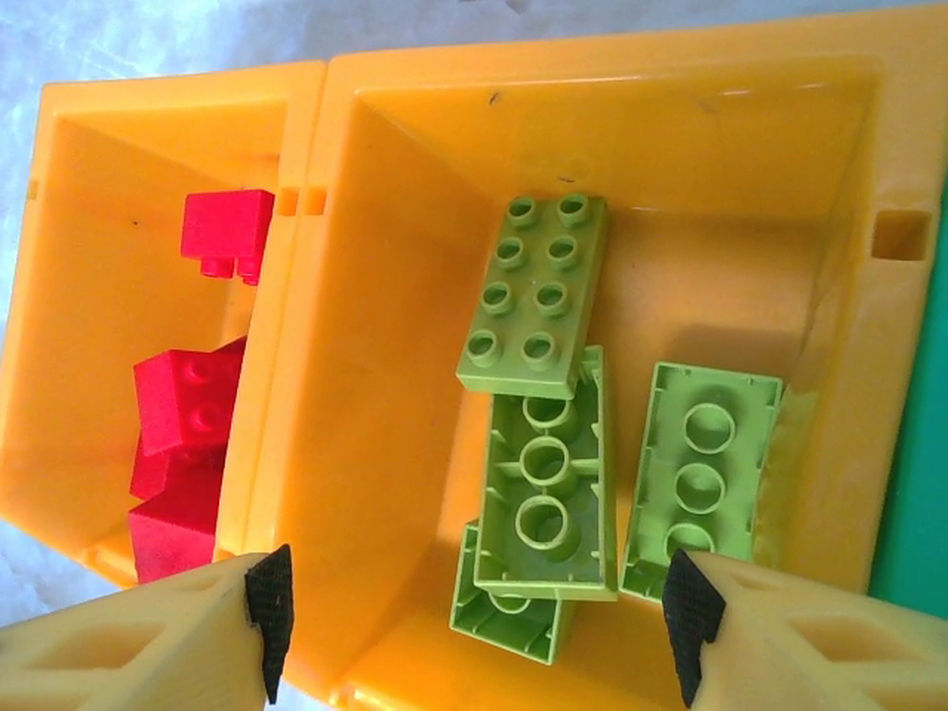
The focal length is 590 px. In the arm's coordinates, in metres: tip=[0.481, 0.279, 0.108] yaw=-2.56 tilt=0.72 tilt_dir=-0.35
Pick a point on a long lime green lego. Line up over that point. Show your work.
Long lime green lego: at (548, 511)
Where the gripper would land: (584, 526)
Gap right in the image ≈ -0.010 m
Gap up in the image ≈ 0.003 m
Image right, in the arm's axes = (cos(yaw), sin(yaw)) = (cos(-2.56), sin(-2.56)) = (-0.836, -0.549)
Image up, in the arm's axes = (-sin(yaw), cos(yaw)) = (0.549, -0.836)
Move = gap right × image right + gap up × image up = -0.010 × (-0.836, -0.549) + 0.003 × (0.549, -0.836) = (0.010, 0.003) m
Goal = tip + move = (0.481, 0.279) + (0.010, 0.003) = (0.491, 0.282) m
Distance to move = √(0.010² + 0.003²) = 0.010 m
Lined up before the move (within 0.02 m)? 0.010 < 0.02, so yes
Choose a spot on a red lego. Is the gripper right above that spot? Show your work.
Red lego: at (225, 222)
Where the gripper would land: (584, 526)
Gap right in the image ≈ -0.094 m
Gap up in the image ≈ 0.083 m
Image right, in the arm's axes = (cos(yaw), sin(yaw)) = (cos(-2.56), sin(-2.56)) = (-0.836, -0.549)
Image up, in the arm's axes = (-sin(yaw), cos(yaw)) = (0.549, -0.836)
Move = gap right × image right + gap up × image up = -0.094 × (-0.836, -0.549) + 0.083 × (0.549, -0.836) = (0.124, -0.018) m
Goal = tip + move = (0.481, 0.279) + (0.124, -0.018) = (0.605, 0.261) m
Distance to move = √(0.124² + (-0.018)²) = 0.125 m
Lined up (within 0.02 m)? 0.125 ≥ 0.02, so no
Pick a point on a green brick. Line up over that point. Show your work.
Green brick: at (525, 341)
Where the gripper would land: (584, 526)
Gap right in the image ≈ -0.014 m
Gap up in the image ≈ 0.048 m
Image right, in the arm's axes = (cos(yaw), sin(yaw)) = (cos(-2.56), sin(-2.56)) = (-0.836, -0.549)
Image up, in the arm's axes = (-sin(yaw), cos(yaw)) = (0.549, -0.836)
Move = gap right × image right + gap up × image up = -0.014 × (-0.836, -0.549) + 0.048 × (0.549, -0.836) = (0.038, -0.032) m
Goal = tip + move = (0.481, 0.279) + (0.038, -0.032) = (0.519, 0.247) m
Distance to move = √(0.038² + (-0.032)²) = 0.050 m
Lined up before the move (within 0.02 m)? 0.050 ≥ 0.02, so no
